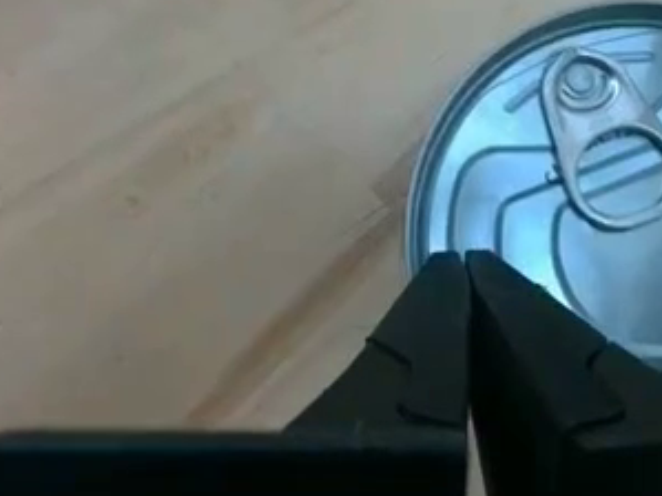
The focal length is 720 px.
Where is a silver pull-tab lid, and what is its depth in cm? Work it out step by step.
Pixel: (598, 109)
Edges: (562, 52), (647, 222)
Apparent size = √((647 - 562)² + (222 - 52)²) = 190 px
True size ≈ 3.8 cm
Distance = focal length × true size / apparent size = 720 × 3.8 / 190 = 14.4 cm
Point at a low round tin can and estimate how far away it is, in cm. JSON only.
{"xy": [647, 158], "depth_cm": 14.5}
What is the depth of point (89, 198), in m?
0.146
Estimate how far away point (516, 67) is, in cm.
14.8
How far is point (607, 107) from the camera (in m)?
0.146
